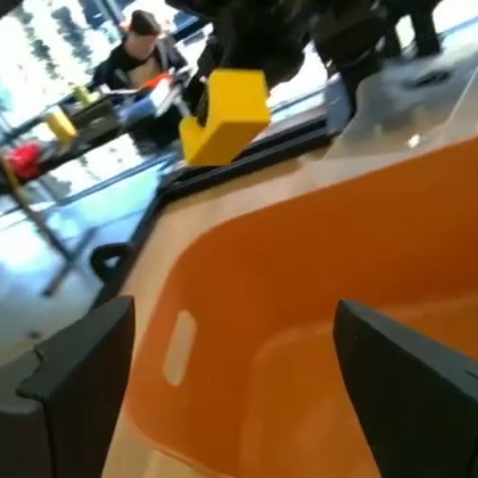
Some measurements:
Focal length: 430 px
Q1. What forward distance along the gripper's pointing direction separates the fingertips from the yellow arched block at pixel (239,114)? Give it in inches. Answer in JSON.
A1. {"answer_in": 7.1}

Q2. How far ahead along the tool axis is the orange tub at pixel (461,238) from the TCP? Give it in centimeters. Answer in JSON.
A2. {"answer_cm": 18.2}

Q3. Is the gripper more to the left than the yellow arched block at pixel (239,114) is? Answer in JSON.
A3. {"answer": true}

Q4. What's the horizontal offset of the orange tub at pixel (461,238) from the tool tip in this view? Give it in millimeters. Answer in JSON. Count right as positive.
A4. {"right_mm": 175}

